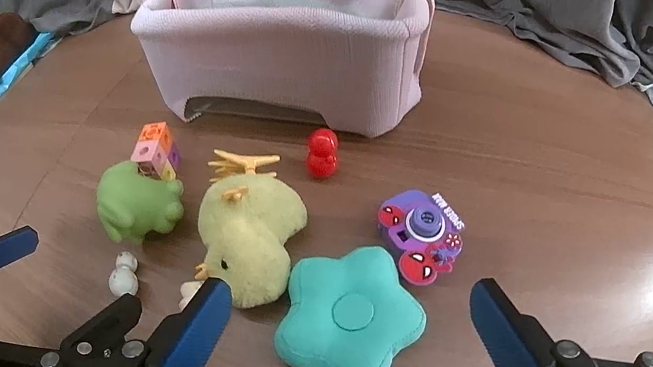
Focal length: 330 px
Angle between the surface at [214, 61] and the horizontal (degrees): 82°
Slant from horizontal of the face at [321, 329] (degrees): 10°
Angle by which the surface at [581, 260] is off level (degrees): 0°
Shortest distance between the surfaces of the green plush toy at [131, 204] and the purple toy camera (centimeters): 12 cm
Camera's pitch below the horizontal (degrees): 51°
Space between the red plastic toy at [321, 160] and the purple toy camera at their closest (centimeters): 4 cm
